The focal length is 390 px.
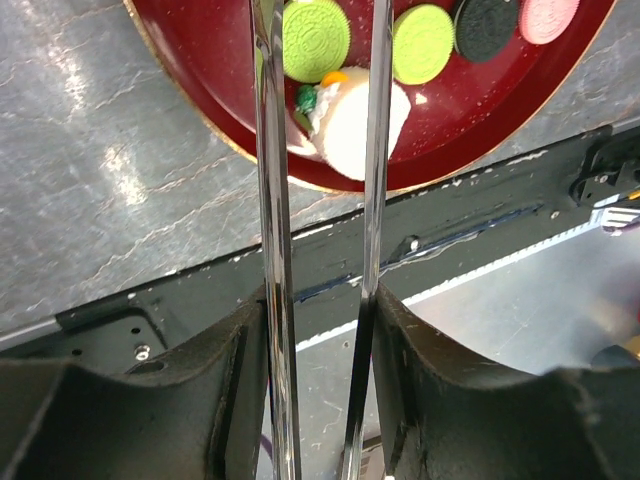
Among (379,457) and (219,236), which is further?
(379,457)

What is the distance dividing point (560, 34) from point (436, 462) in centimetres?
31.3

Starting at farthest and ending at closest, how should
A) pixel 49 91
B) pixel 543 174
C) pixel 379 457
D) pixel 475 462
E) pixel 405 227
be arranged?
pixel 379 457 > pixel 543 174 > pixel 405 227 > pixel 49 91 > pixel 475 462

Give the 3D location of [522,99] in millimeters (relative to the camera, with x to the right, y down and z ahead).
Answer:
(144, -104, 285)

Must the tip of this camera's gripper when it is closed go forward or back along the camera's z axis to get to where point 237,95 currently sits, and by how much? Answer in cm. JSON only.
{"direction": "forward", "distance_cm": 7.1}

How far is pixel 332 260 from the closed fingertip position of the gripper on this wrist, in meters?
0.173

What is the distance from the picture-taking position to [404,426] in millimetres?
80

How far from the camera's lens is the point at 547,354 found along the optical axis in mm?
596

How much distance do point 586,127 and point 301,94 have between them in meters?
0.286

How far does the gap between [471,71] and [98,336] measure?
317 millimetres

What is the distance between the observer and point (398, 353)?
88 millimetres

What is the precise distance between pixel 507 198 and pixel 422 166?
0.125 m

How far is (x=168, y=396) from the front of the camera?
45mm

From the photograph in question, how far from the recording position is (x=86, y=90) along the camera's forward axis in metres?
0.196

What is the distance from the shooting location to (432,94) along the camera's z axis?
0.876ft

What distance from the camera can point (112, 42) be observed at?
18.9 cm

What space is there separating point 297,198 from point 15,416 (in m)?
0.251

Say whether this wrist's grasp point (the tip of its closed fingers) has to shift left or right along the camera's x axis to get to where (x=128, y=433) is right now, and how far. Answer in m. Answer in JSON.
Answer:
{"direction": "left", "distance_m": 0.019}

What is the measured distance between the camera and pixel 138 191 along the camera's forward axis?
233mm

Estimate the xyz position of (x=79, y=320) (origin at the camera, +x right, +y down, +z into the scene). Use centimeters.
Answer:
(-16.9, 5.4, 26.6)

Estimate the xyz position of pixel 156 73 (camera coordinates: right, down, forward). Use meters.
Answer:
(-0.089, -0.088, 0.203)

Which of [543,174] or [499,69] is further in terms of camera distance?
[543,174]

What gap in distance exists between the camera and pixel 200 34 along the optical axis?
0.197m

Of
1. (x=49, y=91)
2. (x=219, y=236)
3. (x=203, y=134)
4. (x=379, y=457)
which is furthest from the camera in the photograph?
(x=379, y=457)

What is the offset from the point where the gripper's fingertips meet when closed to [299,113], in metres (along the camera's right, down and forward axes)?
(-0.013, -0.092, 0.072)

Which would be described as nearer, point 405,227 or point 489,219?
point 405,227

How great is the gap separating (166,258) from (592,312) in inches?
23.52
